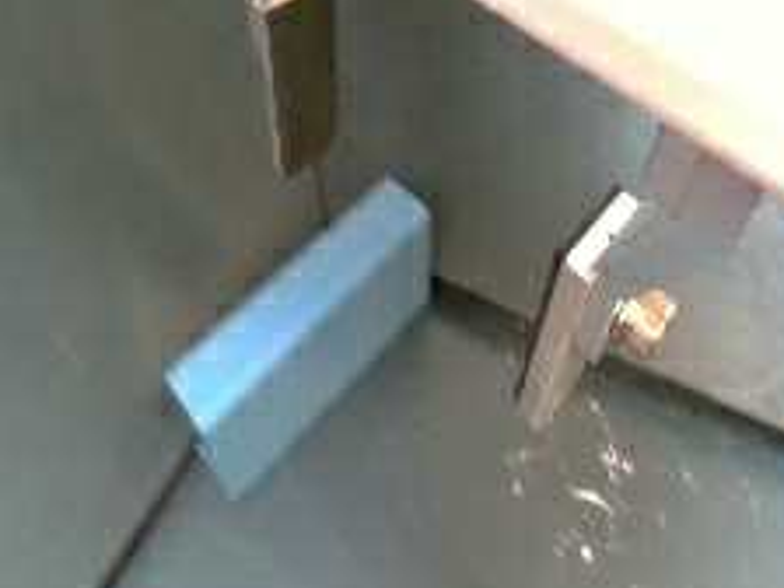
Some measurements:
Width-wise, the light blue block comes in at 4.5 centimetres.
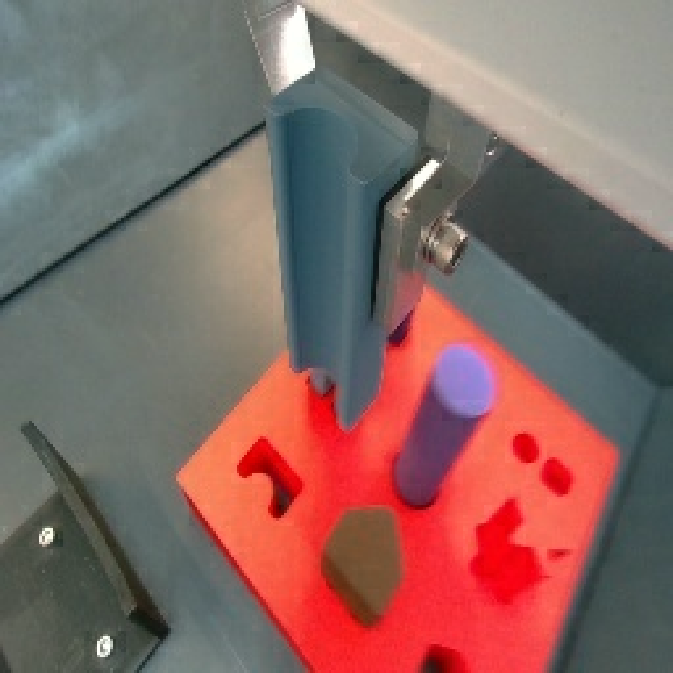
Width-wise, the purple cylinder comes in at 2.8 centimetres.
